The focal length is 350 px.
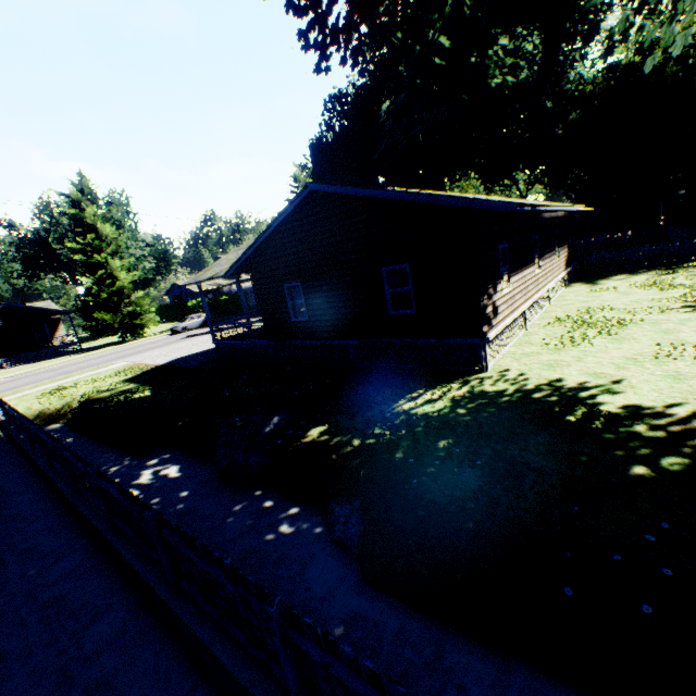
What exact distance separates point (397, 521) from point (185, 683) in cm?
346

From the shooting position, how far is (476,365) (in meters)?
10.6

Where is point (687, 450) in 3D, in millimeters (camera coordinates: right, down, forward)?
(5463, 1652, 5594)

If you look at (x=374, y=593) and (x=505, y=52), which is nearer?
(x=374, y=593)

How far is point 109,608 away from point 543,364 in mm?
11409

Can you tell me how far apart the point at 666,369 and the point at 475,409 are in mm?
4808

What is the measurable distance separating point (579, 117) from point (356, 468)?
4703cm

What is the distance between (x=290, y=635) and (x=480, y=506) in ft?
11.4

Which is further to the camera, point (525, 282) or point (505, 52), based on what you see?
point (525, 282)

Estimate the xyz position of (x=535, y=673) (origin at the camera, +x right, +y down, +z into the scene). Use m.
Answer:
(2.14, 3.71, 3.96)

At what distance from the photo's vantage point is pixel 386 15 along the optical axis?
7.28 meters

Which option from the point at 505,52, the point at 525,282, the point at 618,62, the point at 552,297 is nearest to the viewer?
the point at 505,52

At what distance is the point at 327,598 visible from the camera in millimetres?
5352

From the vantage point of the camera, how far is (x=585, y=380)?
344 inches

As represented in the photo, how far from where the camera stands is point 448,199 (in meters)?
9.05

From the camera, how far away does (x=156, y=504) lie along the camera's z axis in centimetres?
873

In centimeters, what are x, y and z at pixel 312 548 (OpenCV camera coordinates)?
(-65, 368, 638)

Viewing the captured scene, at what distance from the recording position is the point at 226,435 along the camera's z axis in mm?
9531

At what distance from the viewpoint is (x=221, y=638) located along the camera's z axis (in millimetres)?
3973

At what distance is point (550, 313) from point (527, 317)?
7.55ft

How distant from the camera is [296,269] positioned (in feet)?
46.2

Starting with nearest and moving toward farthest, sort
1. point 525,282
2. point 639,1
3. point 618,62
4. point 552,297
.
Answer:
1. point 639,1
2. point 525,282
3. point 552,297
4. point 618,62

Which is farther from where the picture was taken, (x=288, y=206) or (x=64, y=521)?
(x=288, y=206)
